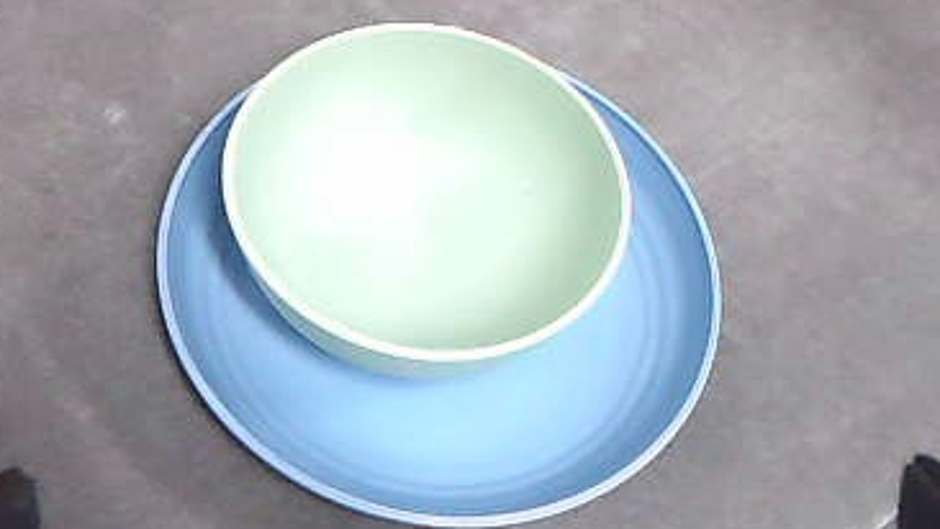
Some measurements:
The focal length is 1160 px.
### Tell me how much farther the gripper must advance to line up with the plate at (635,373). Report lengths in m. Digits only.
0.265

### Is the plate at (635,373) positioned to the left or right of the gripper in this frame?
right

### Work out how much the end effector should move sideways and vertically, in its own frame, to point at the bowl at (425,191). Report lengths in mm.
20 to the left / 76 down

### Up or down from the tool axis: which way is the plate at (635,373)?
down

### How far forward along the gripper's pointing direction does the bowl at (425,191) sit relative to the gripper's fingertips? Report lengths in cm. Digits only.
31.8

